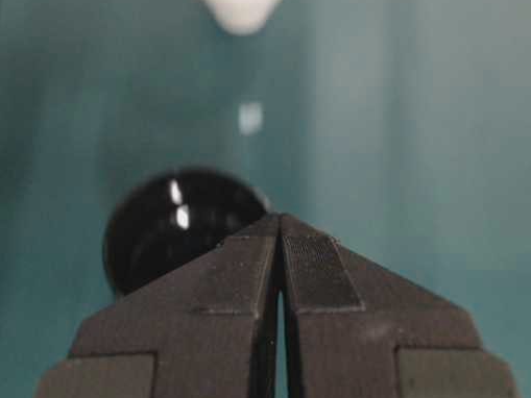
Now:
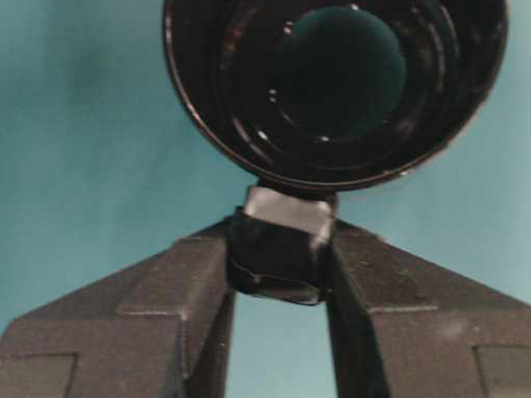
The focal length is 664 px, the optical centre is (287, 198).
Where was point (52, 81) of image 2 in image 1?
[18, 255]
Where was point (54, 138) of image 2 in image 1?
[16, 291]
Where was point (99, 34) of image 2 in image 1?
[52, 226]
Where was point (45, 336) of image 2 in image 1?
on the gripper
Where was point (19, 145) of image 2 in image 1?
out of view
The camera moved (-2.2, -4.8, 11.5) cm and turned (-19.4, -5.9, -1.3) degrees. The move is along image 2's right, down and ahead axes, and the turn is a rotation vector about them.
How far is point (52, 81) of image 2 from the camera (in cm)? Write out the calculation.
Match in image 1: (18, 255)
Lens distortion: small
Without the rotation = (18, 255) rotated by (19.4, 5.9, 1.3) degrees = (90, 23)
Parallax in y = 23 - 81 = -58 px
Pixels from centre = 23 - 198 = -175 px
Depth = (focal length * move down - pixels from centre * move ahead) / parallax = (664 * (-4.8) - (-175) * 11.5) / (-58) = (-3187.2 - (-2012.5)) / (-58) = -1174.7 / (-58) = 20.3 cm
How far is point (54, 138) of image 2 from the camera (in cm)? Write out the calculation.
Match in image 1: (16, 291)
Lens distortion: small
Without the rotation = (16, 291) rotated by (19.4, 5.9, 1.3) degrees = (91, 59)
Parallax in y = 59 - 138 = -79 px
Pixels from centre = 59 - 198 = -139 px
Depth = (focal length * move down - pixels from centre * move ahead) / parallax = (664 * (-4.8) - (-139) * 11.5) / (-79) = (-3187.2 - (-1598.5)) / (-79) = -1588.7 / (-79) = 20.1 cm
